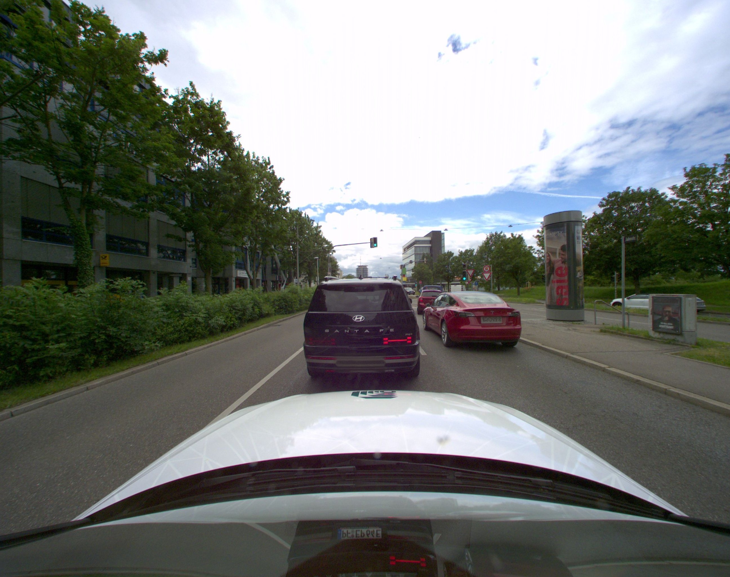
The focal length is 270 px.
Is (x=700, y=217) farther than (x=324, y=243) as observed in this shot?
No

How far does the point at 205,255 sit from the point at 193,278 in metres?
7.36

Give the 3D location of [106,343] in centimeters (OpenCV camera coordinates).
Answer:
(-557, 117, 576)

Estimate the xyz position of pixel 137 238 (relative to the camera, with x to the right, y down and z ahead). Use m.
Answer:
(-15.50, -3.19, 18.19)

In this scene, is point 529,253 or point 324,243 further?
point 324,243

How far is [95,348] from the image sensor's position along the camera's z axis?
5564mm

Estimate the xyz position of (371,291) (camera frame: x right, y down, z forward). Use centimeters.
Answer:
(2, 6, 405)

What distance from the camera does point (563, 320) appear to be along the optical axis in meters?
12.1

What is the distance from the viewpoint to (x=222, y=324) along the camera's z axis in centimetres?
993

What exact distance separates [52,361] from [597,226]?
135 feet

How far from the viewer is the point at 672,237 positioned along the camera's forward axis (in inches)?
894

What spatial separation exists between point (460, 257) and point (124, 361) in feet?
186

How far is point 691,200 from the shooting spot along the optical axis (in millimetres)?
21166

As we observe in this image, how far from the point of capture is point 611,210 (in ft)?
104

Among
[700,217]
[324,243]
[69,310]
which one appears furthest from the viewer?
[324,243]

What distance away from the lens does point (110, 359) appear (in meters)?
5.89

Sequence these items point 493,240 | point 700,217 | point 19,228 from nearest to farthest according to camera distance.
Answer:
1. point 19,228
2. point 700,217
3. point 493,240

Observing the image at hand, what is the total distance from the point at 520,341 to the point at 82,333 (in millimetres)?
8996

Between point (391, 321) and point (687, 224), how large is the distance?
30.7 metres

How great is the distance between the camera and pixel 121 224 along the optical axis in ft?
55.5

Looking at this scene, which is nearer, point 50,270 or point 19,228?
point 19,228

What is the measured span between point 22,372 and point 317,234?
44236 mm

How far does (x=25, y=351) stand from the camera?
4.41m
